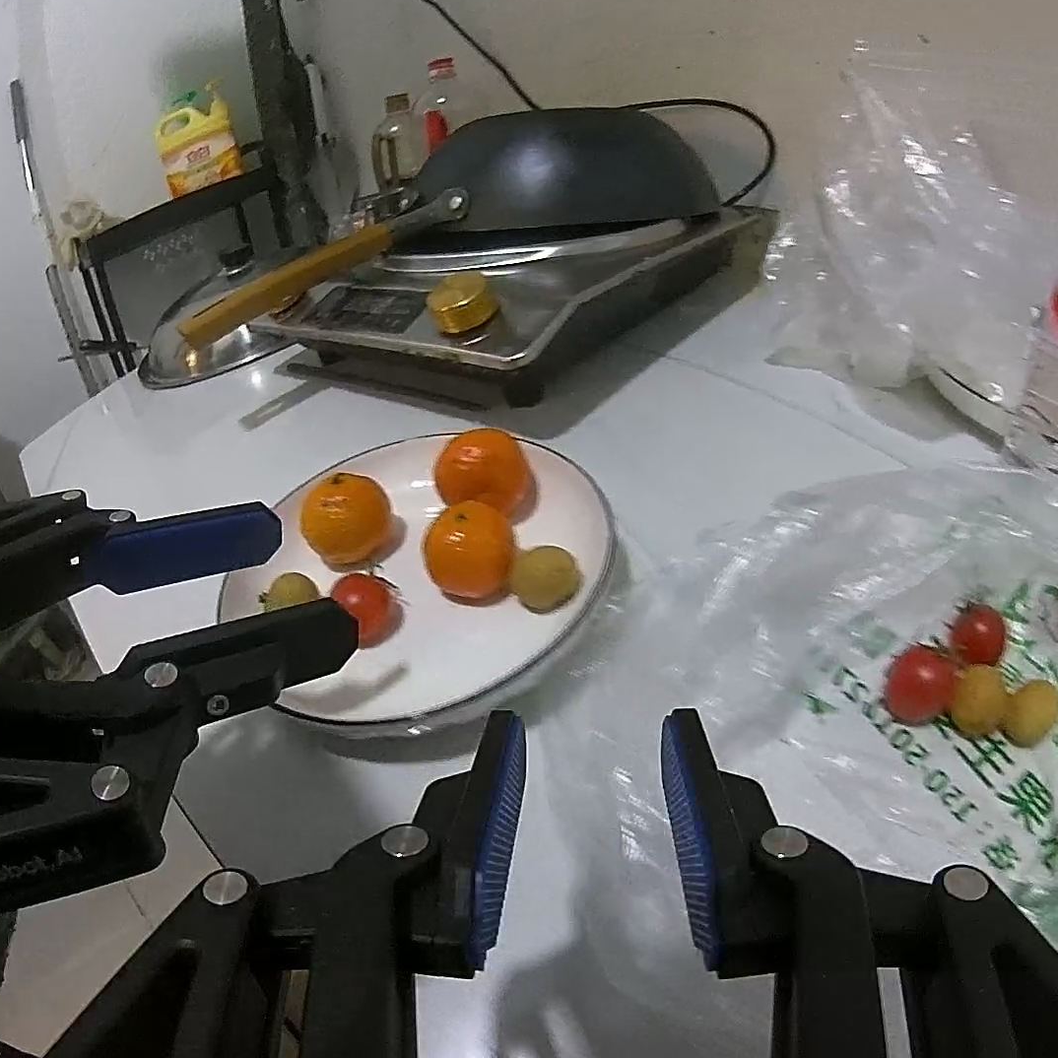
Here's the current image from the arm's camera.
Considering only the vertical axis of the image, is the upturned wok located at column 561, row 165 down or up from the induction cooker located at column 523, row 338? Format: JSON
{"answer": "up"}
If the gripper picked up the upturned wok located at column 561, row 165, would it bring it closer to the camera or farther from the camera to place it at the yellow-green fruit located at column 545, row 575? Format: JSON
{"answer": "closer"}
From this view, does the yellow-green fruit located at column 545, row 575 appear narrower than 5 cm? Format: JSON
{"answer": true}
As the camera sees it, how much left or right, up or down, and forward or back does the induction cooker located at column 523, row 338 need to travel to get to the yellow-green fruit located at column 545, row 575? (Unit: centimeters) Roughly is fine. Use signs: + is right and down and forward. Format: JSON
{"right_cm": 2, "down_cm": 13, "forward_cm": -8}
